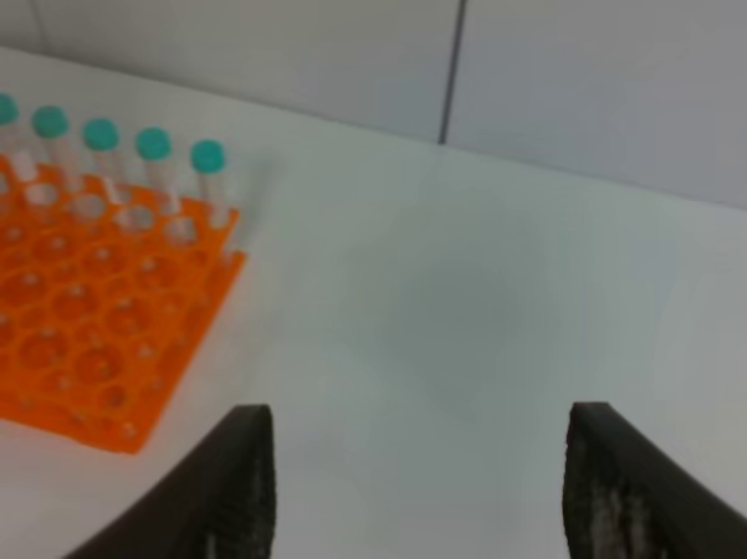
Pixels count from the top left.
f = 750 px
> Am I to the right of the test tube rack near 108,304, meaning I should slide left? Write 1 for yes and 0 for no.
1
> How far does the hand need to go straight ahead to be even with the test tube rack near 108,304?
~30.9 cm
